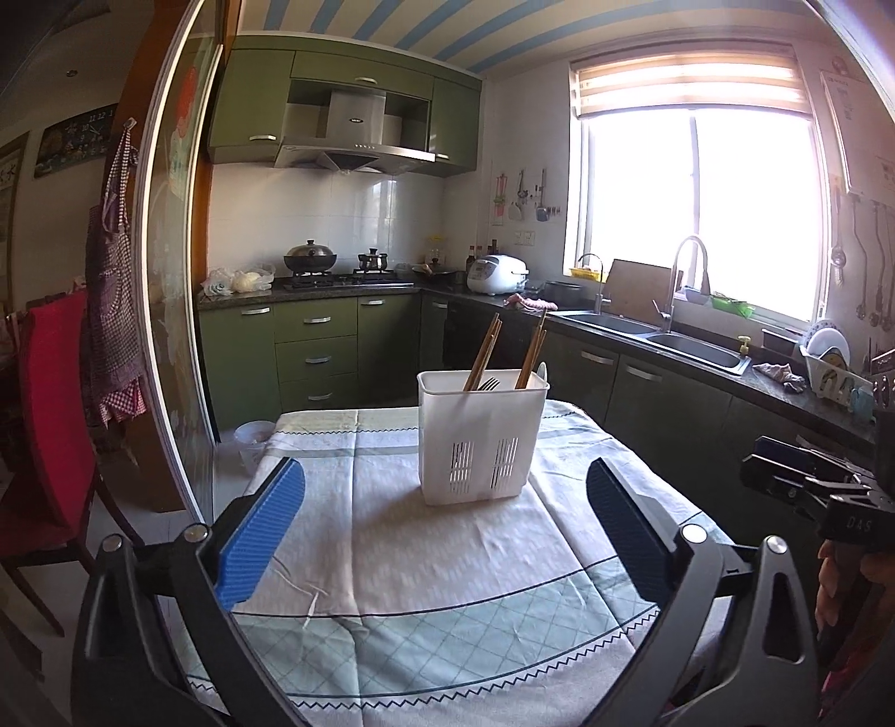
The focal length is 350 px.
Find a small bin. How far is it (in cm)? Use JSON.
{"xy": [476, 438], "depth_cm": 37.1}
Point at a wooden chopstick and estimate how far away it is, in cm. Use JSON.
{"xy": [536, 341], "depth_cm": 40.9}
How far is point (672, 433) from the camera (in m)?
0.853
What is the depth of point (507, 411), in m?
0.365
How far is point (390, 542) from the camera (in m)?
0.335
